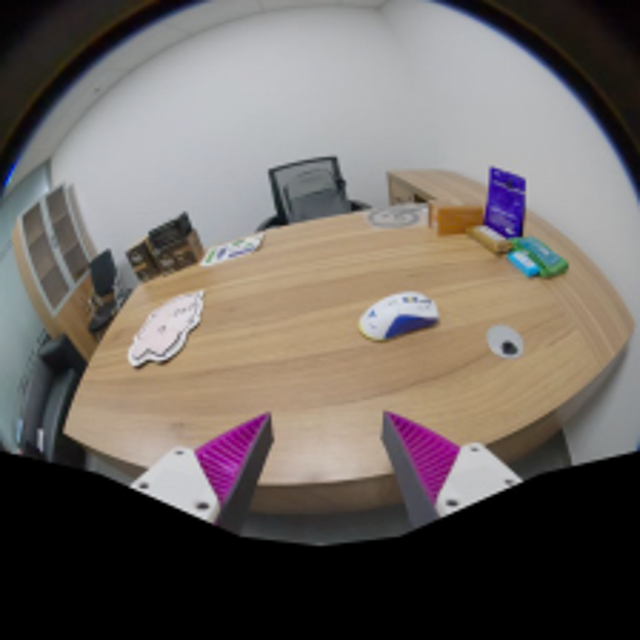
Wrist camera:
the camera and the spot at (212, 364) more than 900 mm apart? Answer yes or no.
No
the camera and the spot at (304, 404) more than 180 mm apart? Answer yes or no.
Yes
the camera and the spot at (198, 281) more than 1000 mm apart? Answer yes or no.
No
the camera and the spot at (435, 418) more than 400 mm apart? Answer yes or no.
No
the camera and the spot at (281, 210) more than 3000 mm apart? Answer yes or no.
No
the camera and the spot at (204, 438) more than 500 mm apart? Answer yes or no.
No
